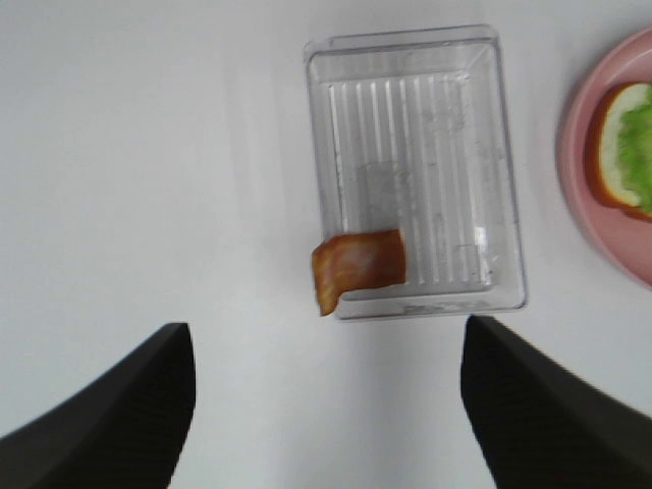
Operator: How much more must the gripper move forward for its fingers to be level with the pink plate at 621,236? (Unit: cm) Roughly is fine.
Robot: 25 centimeters from the fingertips.
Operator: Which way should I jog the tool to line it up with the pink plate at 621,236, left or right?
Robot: Confirmed: right.
